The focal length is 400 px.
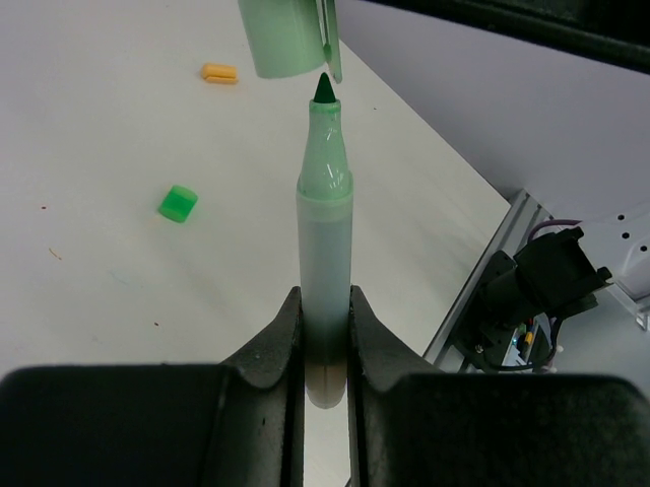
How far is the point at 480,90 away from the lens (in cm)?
68.3

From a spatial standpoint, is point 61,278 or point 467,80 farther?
point 467,80

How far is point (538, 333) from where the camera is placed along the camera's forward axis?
0.544m

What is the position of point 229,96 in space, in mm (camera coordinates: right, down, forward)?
(-129, -188, 502)

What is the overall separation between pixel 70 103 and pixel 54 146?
0.195 ft

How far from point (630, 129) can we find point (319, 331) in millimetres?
691

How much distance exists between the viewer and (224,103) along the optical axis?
19.35 inches

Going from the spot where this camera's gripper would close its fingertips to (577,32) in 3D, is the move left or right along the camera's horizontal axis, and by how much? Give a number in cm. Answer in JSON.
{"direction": "right", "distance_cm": 4.3}

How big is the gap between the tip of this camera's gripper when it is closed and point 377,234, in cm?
35.4

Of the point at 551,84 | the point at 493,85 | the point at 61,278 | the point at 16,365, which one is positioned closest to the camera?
the point at 16,365

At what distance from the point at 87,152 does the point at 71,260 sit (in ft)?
0.380

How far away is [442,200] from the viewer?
0.600m

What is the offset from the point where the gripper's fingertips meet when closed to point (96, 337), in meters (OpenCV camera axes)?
(-0.177, 0.052, 0.152)

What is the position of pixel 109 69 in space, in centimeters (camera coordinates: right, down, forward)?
(-24.6, -19.6, 43.7)

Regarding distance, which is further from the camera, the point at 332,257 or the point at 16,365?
the point at 16,365

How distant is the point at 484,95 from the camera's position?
2.241 ft

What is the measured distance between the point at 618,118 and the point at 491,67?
206 millimetres

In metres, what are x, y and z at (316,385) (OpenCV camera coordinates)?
(-0.005, 0.044, 0.124)

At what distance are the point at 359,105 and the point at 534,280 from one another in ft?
1.224

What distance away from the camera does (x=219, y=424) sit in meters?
0.040

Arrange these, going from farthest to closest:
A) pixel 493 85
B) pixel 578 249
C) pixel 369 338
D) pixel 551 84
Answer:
pixel 493 85 → pixel 551 84 → pixel 578 249 → pixel 369 338

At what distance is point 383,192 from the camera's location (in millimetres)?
546

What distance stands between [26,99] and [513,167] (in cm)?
71.2

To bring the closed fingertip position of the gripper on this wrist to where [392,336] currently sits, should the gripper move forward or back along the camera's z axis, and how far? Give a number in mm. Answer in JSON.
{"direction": "back", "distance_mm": 50}

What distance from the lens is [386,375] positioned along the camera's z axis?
0.073 metres

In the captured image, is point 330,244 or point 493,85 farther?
point 493,85

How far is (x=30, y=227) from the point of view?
1.045 feet
